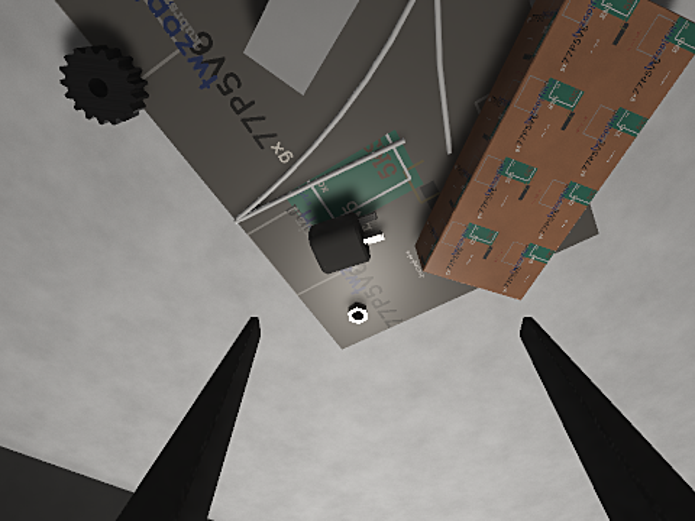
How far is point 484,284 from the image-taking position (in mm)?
352

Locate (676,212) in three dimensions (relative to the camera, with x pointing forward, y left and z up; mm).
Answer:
(368, -310, 45)

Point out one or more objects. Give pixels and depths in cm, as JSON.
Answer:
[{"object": "gear", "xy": [94, 90], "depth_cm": 29.8}, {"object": "nut", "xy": [358, 317], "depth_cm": 42.5}, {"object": "block", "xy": [297, 36], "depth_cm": 25.6}, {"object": "box", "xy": [552, 136], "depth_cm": 28.5}, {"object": "plug", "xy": [342, 242], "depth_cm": 34.3}]

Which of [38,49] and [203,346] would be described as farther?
[203,346]

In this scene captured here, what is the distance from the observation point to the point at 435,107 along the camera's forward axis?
0.320m

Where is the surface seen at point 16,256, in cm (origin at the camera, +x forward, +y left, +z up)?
(39.2, 32.3, 0.3)

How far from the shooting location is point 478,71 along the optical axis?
306 mm

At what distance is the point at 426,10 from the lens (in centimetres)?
28.6

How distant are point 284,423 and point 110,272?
0.930 ft

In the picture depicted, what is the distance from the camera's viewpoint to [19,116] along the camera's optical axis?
0.324 m

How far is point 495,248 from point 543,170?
0.072 meters

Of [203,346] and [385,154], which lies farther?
[203,346]

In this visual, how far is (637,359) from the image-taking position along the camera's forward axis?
46.7 centimetres

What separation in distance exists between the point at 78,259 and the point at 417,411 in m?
0.424

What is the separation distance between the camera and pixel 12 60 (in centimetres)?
30.3

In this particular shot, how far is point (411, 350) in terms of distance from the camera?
0.459 m

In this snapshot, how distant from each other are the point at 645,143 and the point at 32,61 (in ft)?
1.629
